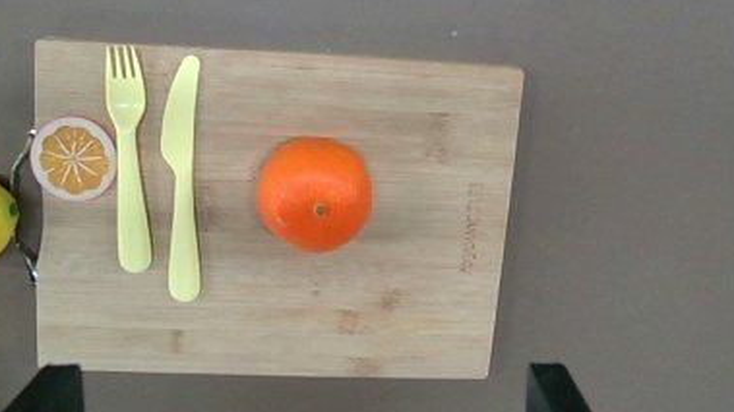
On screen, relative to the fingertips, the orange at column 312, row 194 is higher.
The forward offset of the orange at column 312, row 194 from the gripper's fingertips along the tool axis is 305 mm.
